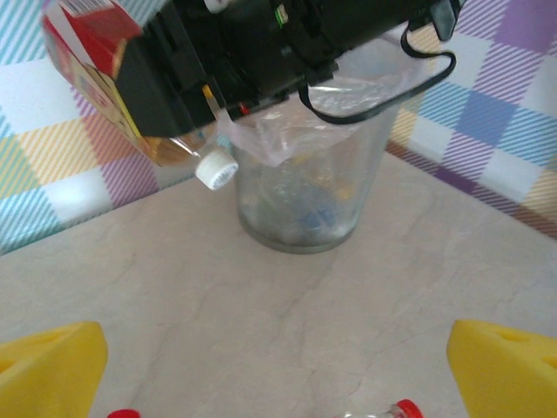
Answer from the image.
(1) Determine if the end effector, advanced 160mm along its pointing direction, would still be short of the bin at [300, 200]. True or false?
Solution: true
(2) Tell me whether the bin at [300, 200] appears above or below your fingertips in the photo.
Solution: above
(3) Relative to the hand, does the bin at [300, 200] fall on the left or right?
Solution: right
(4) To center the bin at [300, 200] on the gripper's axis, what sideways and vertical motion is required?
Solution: 37mm to the right / 122mm down
